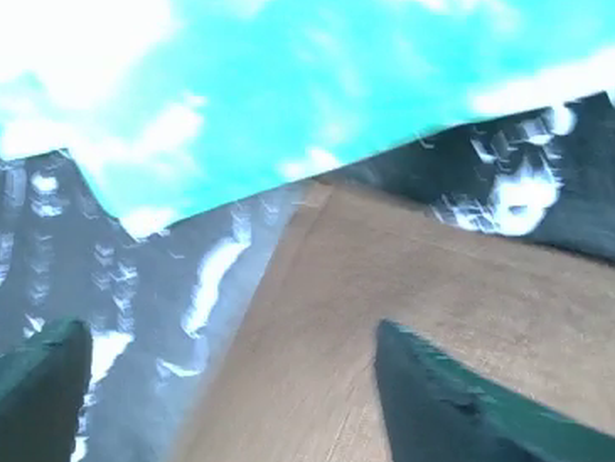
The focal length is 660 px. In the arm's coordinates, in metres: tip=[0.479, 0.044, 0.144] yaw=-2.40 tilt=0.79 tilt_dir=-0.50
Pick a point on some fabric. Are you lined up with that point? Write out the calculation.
Fabric: pixel (228, 21)
Where the gripper would land, going straight down: (331, 260)
Offset right in the picture ≈ -0.037 m
Offset up in the picture ≈ 0.092 m
Picture right, in the arm's axes = (cos(yaw), sin(yaw)) = (cos(-2.40), sin(-2.40)) = (-0.737, -0.675)
Picture up, in the arm's axes = (-sin(yaw), cos(yaw)) = (0.675, -0.737)
Move = offset right × picture right + offset up × picture up = -0.037 × (-0.737, -0.675) + 0.092 × (0.675, -0.737) = (0.089, -0.043) m
Goal = tip + move = (0.479, 0.044) + (0.089, -0.043) = (0.568, 0.001) m
Distance to move = √(0.089² + (-0.043)²) = 0.099 m
Lined up (within 0.02 m)? 0.099 ≥ 0.02, so no
